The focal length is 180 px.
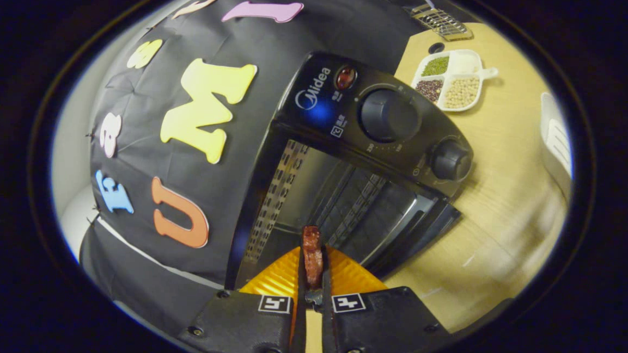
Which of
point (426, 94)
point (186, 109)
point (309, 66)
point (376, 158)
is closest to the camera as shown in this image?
point (309, 66)

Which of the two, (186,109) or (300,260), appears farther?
(186,109)

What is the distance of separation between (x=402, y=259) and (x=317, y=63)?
224 millimetres

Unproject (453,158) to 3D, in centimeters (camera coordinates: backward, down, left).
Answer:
(-9.5, -1.5, -10.0)

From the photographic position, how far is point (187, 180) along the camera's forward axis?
49.4 cm

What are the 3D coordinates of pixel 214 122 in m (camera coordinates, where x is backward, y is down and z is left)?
(-0.455, -0.192, 0.308)

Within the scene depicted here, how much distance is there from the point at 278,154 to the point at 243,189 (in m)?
0.466

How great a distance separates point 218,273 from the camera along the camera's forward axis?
60.9 centimetres

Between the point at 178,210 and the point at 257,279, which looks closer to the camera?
the point at 257,279

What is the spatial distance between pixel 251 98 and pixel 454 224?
0.557m

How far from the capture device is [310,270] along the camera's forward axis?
0.097 metres

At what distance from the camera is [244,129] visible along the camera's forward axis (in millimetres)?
470

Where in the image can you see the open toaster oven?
(352, 159)

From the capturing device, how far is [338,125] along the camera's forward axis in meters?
0.095

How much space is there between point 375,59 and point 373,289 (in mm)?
639

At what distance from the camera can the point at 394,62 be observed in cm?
42.1

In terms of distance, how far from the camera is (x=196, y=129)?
17.85 inches

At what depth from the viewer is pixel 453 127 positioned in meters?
0.105
